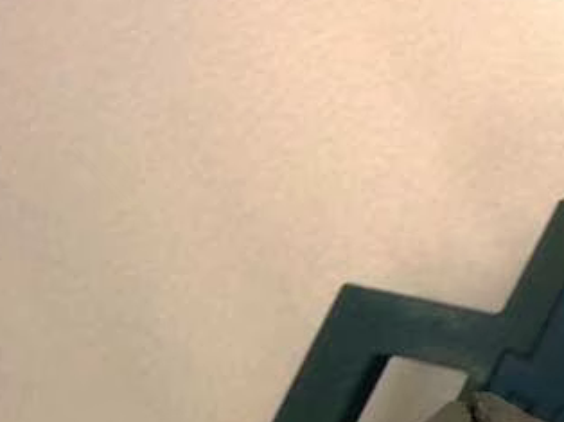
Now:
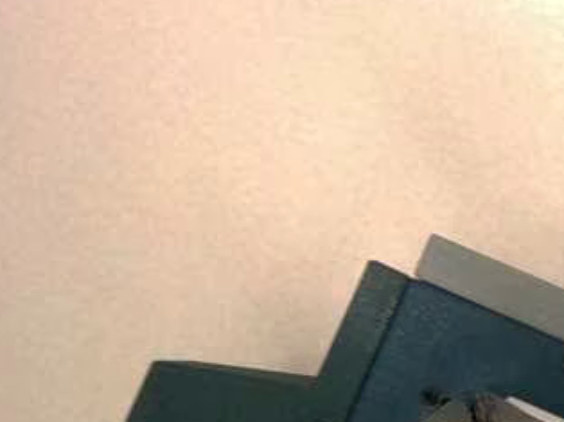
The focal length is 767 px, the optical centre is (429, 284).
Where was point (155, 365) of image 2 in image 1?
[345, 288]
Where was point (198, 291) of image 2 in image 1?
[325, 226]
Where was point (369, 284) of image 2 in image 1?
[560, 220]
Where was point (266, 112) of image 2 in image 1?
[399, 54]
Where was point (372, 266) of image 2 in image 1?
[563, 203]
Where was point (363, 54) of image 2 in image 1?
[499, 2]
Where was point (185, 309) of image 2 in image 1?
[312, 243]
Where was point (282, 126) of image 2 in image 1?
[415, 69]
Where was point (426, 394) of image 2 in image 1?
out of view
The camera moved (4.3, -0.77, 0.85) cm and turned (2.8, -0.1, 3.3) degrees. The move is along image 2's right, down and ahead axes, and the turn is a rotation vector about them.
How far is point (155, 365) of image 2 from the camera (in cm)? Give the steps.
In image 1: (345, 288)
Lens distortion: small
Corrected for the turn = (345, 288) rotated by (-2.8, 0.1, -3.3) degrees = (348, 330)
Parallax in x = 348 - 155 = 193 px
Pixels from centre = 348 - 429 = -81 px
Depth = (focal length × move right - pixels from centre × move ahead) / parallax = (767 × 4.3 - (-81) × 0.85) / 193 = (3298.1 - (-68.85)) / 193 = 3366.95 / 193 = 17.4 cm
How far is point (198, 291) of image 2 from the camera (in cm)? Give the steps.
In image 1: (325, 226)
Lens distortion: small
Corrected for the turn = (325, 226) rotated by (-2.8, 0.1, -3.3) degrees = (325, 270)
Parallax in x = 325 - 198 = 127 px
Pixels from centre = 325 - 429 = -104 px
Depth = (focal length × move right - pixels from centre × move ahead) / parallax = (767 × 4.3 - (-104) × 0.85) / 127 = (3298.1 - (-88.4)) / 127 = 3386.5 / 127 = 26.7 cm
